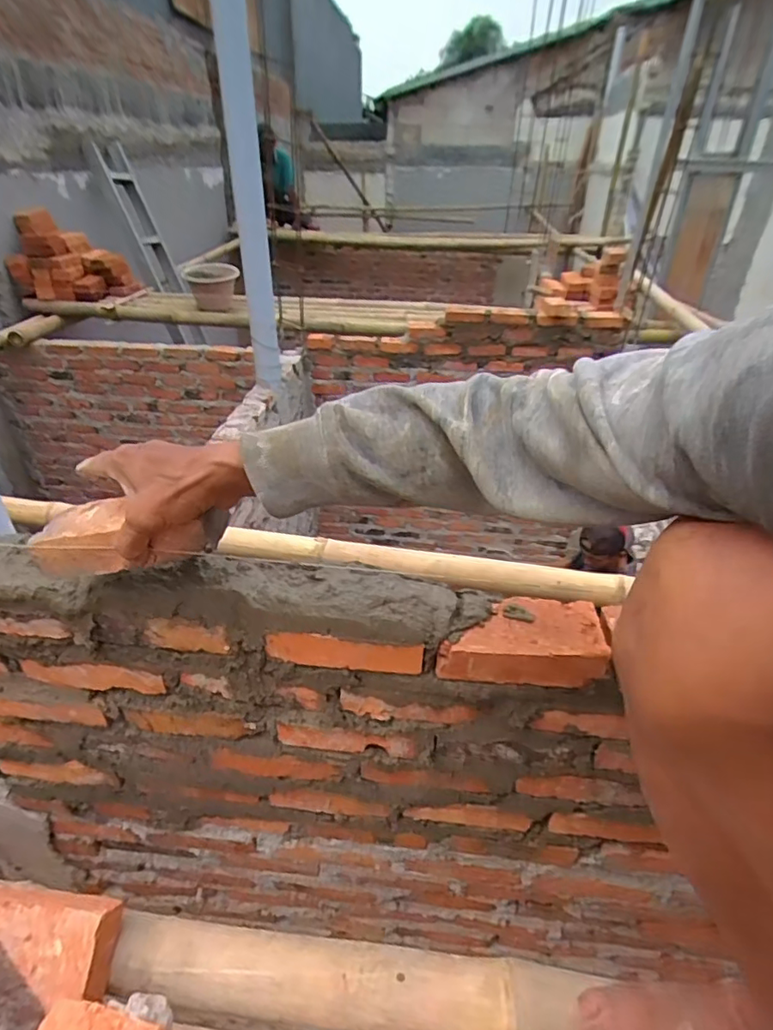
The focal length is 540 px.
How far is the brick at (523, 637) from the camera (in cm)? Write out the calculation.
Edge pixels: (439, 650), (610, 660)
Actual size: about 16.9 cm
Size in pixels = sqrt((610 - 439)^2 + (660 - 650)^2) = 171 px
Distance from the camera = focal length * actual size / size in pixels = 540 * 16.9 / 171 = 53.4 cm
